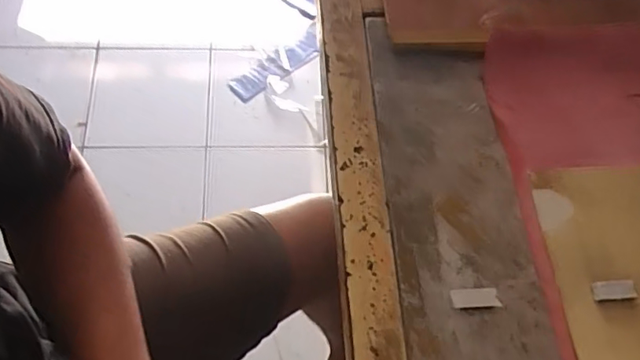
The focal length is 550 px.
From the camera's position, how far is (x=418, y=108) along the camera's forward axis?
1.409 feet

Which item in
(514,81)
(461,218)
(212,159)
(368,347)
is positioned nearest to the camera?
(368,347)

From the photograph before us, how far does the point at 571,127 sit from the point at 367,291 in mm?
217

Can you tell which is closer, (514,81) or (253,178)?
(514,81)

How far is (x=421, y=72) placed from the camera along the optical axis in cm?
44.9

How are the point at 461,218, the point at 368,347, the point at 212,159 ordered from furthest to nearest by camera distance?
the point at 212,159
the point at 461,218
the point at 368,347

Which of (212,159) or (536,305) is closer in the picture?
(536,305)

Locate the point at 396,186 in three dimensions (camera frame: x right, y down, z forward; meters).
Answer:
(0.057, 0.005, 0.407)

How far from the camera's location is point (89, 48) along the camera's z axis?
1.54 m

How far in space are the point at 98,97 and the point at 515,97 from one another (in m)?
1.31

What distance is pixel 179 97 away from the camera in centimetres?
150.4

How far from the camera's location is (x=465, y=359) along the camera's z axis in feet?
1.16

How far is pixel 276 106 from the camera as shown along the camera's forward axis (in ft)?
4.92

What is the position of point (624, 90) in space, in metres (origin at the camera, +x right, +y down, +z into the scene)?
(0.253, -0.075, 0.458)

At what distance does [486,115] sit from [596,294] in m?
0.15

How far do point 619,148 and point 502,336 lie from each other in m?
0.19

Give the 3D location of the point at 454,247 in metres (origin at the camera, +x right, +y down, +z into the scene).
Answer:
(0.095, 0.047, 0.390)

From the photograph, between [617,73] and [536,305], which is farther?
[617,73]

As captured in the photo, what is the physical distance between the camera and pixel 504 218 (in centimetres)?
40.1

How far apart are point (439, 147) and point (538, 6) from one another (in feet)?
0.56

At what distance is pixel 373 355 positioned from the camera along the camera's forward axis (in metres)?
0.36

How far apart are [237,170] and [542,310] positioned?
3.785 feet

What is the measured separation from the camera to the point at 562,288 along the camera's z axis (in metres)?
0.38
